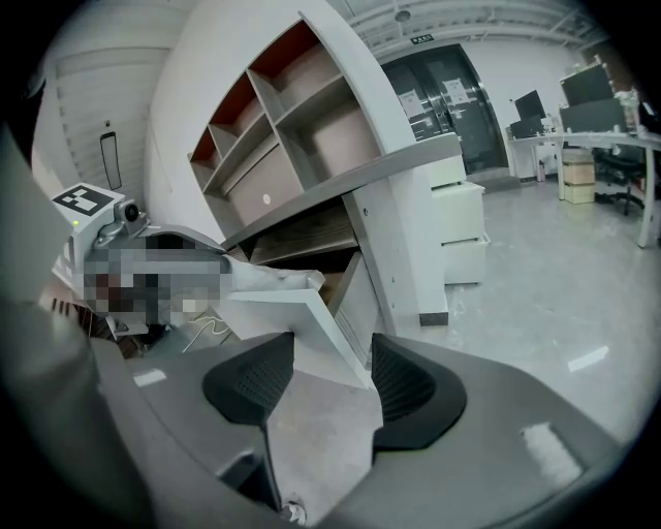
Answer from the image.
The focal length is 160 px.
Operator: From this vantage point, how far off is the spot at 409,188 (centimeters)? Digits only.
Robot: 39.8
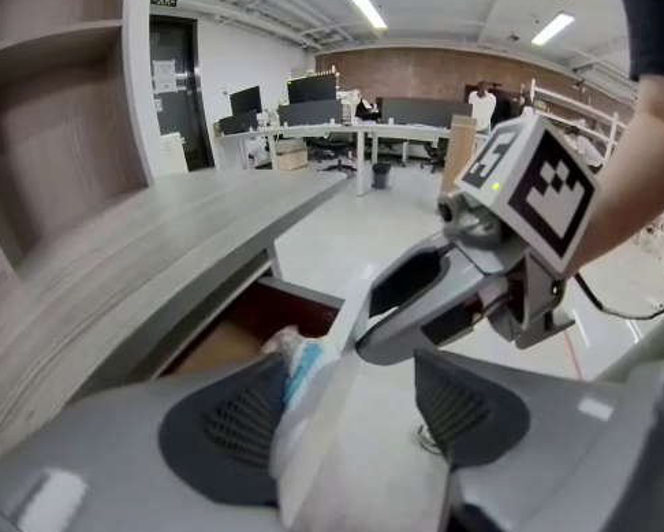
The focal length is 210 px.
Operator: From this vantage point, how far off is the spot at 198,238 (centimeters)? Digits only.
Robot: 10.1
